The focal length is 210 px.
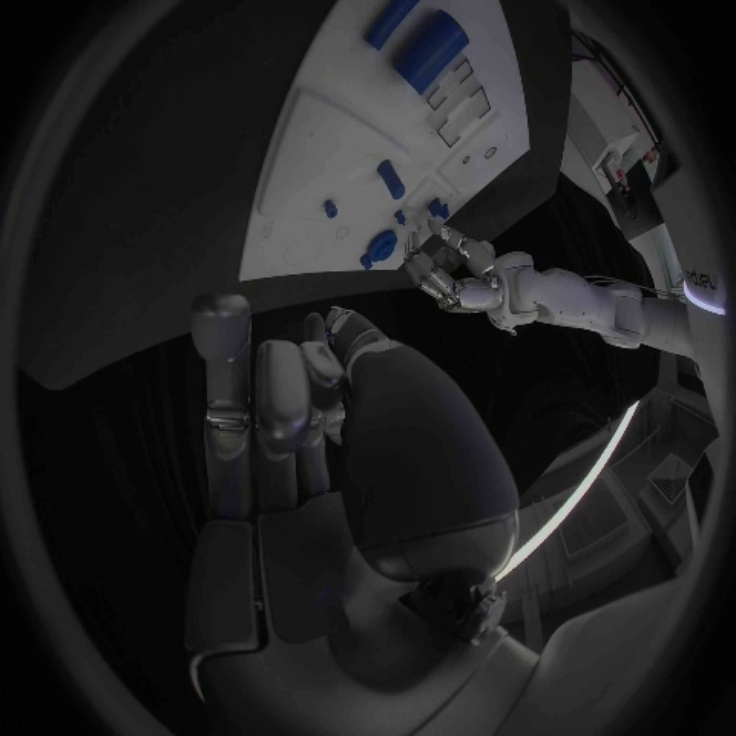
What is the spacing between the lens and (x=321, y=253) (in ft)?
1.007

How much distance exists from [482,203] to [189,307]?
23.29 inches

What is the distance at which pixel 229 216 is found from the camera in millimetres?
165

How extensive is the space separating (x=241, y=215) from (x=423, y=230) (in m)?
0.348

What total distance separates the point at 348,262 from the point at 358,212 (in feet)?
0.414

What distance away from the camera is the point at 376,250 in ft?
1.173

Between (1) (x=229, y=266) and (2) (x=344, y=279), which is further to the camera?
(2) (x=344, y=279)

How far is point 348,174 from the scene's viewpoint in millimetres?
183

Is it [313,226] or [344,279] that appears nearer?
[313,226]

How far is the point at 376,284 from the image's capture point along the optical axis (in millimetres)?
550

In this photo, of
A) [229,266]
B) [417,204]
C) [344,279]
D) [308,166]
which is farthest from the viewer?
[344,279]

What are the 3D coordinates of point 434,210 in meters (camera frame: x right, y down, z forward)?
(0.127, -0.218, 0.306)

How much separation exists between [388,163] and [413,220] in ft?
0.548

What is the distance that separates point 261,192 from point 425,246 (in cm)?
41.4

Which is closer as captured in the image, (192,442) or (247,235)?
(247,235)

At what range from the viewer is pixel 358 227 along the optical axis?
286 mm

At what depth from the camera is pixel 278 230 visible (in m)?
0.217

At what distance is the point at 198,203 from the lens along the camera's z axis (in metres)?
0.130

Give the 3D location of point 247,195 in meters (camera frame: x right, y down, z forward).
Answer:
(-0.112, -0.136, 0.158)

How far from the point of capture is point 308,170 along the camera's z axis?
157 millimetres

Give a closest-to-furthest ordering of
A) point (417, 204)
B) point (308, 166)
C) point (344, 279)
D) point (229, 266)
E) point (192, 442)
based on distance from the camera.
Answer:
1. point (308, 166)
2. point (229, 266)
3. point (417, 204)
4. point (344, 279)
5. point (192, 442)

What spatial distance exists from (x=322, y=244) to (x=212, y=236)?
0.526 ft

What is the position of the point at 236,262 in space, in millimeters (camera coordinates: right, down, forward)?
(-161, -109, 226)
